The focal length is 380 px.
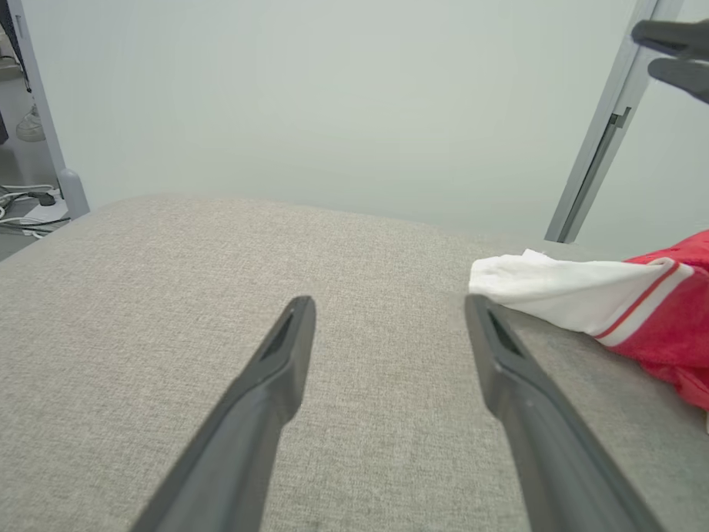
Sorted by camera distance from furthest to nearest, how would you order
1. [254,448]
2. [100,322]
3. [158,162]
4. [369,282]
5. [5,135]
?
[5,135], [158,162], [369,282], [100,322], [254,448]

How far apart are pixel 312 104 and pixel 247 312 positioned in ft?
1.663

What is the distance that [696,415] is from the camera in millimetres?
209

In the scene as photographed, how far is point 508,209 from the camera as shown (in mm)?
712

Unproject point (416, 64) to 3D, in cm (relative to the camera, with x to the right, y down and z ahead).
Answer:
(10.0, -32.7, 61.5)

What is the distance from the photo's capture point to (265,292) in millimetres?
294

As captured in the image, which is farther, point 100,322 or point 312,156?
point 312,156

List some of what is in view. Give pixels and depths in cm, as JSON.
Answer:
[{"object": "garment", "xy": [691, 323], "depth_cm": 21.0}]

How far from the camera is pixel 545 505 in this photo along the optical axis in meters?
0.055

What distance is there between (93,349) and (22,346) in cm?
4.3

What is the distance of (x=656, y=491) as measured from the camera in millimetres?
172

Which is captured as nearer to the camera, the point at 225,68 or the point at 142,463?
the point at 142,463

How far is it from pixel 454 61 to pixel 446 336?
0.519 metres

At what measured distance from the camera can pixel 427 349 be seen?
249 millimetres

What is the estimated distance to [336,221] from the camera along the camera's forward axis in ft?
1.429

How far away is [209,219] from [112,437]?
0.255m

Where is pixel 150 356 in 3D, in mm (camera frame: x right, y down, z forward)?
(-121, 55, 237)

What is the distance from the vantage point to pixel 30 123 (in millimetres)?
1531
